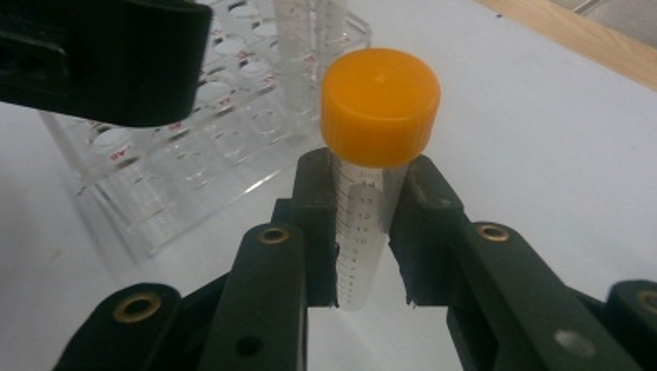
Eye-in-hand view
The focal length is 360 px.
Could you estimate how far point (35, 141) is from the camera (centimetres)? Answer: 24.1 cm
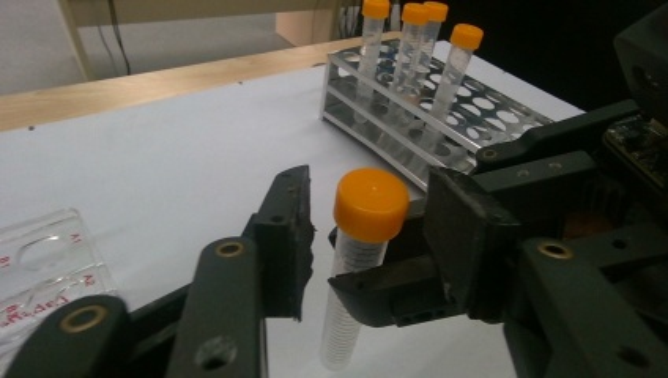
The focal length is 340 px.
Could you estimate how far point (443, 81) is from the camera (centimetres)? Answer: 27.5 cm
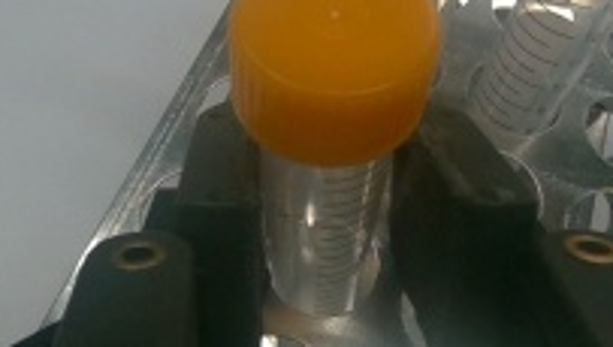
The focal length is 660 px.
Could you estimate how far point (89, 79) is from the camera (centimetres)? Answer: 21.6 cm
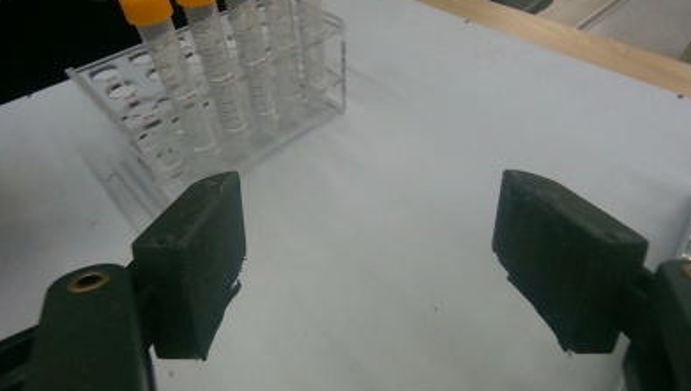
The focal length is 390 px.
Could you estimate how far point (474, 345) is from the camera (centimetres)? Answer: 18.6 cm
